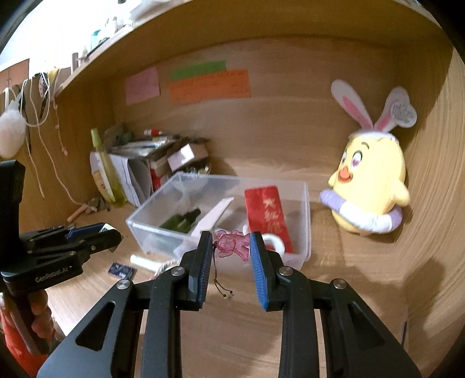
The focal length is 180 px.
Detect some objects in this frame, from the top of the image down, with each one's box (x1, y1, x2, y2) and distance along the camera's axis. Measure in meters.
1. pink sticky note: [125, 66, 160, 105], 0.401 m
2. orange sticky note: [169, 69, 251, 104], 0.335 m
3. yellow liquid bottle: [91, 129, 126, 207], 0.401 m
4. clear plastic box: [126, 172, 311, 273], 0.385 m
5. red envelope: [244, 186, 293, 253], 0.266 m
6. white tape roll: [262, 233, 285, 258], 0.206 m

